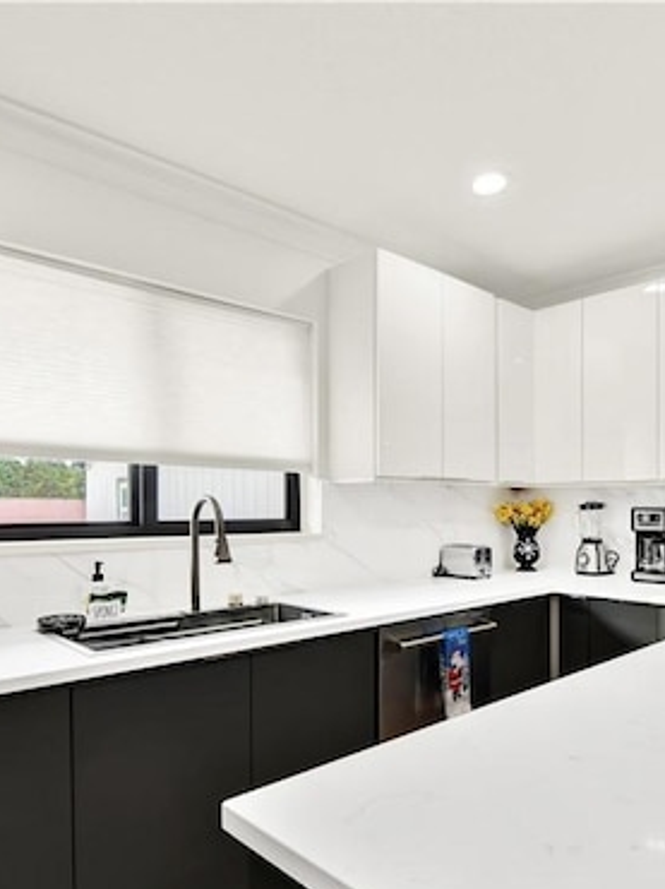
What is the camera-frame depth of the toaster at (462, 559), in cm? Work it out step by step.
Edge pixels: (437, 559), (492, 563)
Real span across the line of sight ≈ 27.6 cm
Span in the image = √((492 − 437)² + (563 − 559)²) = 55 px
Focal length ≈ 680 px
Distance from the camera = focal length × real span ÷ span in the image = 680 × 27.6 ÷ 55 = 341.2 cm
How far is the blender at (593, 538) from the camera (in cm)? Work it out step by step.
Edge pixels: (601, 501), (596, 576)
Real span across the line of sight ≈ 38.7 cm
Span in the image = √((601 − 596)² + (576 − 501)²) = 75 px
Distance from the camera = focal length × real span ÷ span in the image = 680 × 38.7 ÷ 75 = 350.9 cm
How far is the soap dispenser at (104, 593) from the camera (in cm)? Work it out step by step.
Edge pixels: (101, 560), (101, 618)
Real span across the line of sight ≈ 18.9 cm
Span in the image = 618 − 560 = 58 px
Distance from the camera = focal length × real span ÷ span in the image = 680 × 18.9 ÷ 58 = 221.6 cm
